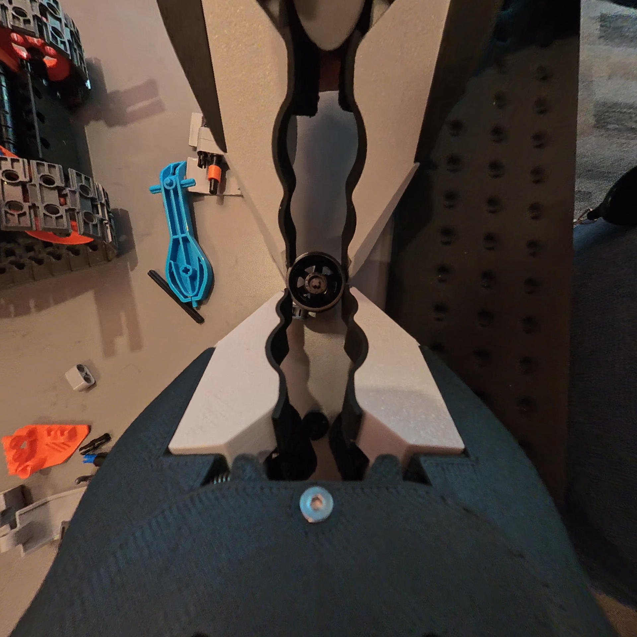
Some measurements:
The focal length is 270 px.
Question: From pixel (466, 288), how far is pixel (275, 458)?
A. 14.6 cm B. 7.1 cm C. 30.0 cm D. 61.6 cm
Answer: A

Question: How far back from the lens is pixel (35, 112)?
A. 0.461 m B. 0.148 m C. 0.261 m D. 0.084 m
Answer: B

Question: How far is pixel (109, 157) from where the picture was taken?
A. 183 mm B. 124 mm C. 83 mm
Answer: A

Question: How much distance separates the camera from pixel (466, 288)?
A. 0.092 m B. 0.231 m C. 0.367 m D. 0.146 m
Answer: D

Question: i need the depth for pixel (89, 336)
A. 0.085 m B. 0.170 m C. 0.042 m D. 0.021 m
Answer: B

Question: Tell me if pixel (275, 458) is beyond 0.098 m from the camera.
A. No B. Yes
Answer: B

